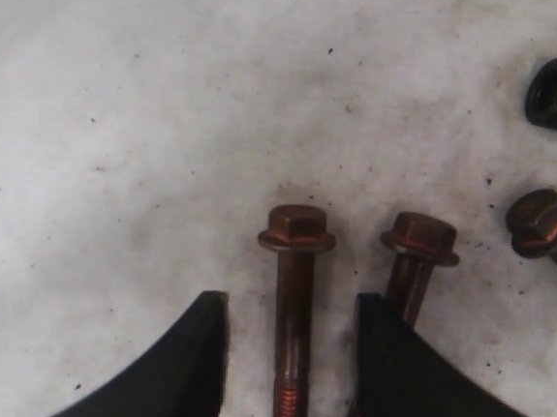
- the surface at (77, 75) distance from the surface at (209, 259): 6 cm.
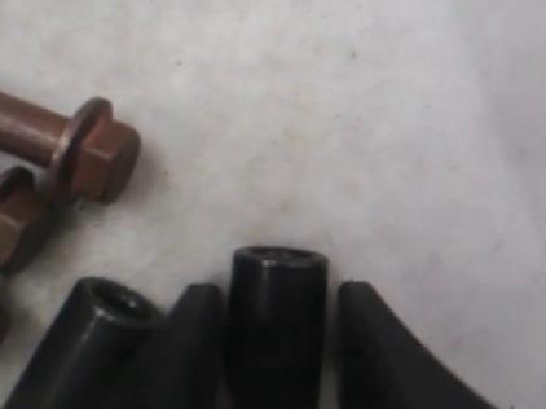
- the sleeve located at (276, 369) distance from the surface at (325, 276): 2 cm.
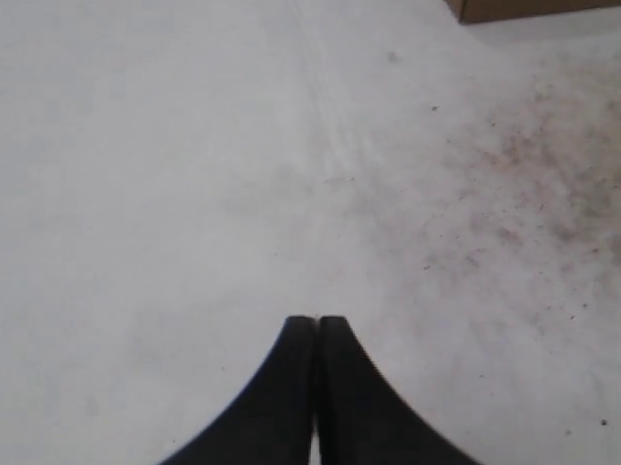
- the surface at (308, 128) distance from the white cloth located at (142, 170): 10 cm.
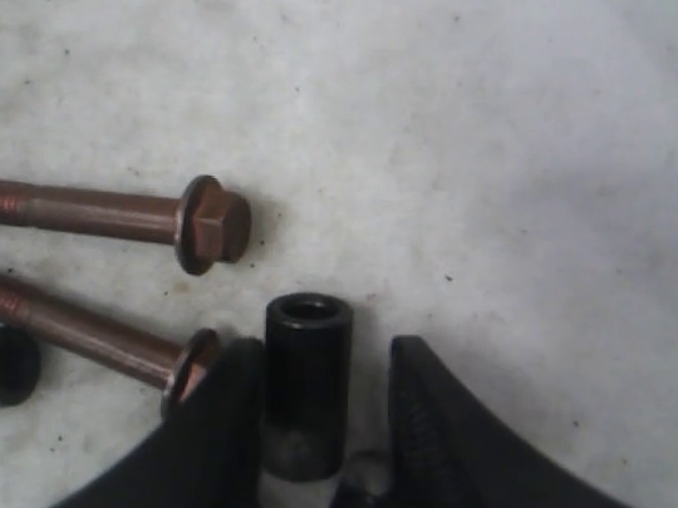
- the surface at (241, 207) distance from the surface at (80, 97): 4 cm.
